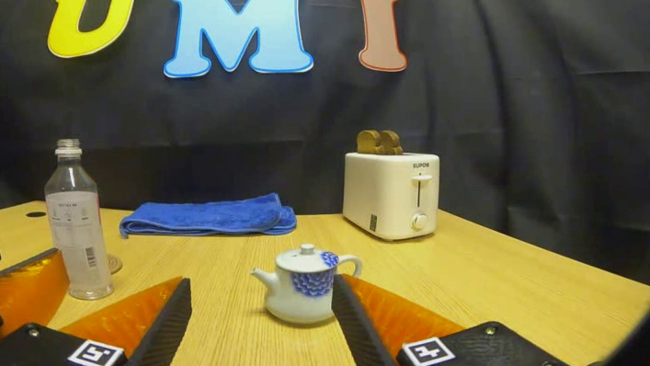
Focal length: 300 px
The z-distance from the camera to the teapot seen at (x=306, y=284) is 24.3cm.
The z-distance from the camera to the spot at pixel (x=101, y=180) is 56.3cm.
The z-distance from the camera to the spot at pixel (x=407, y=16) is 69.6cm.
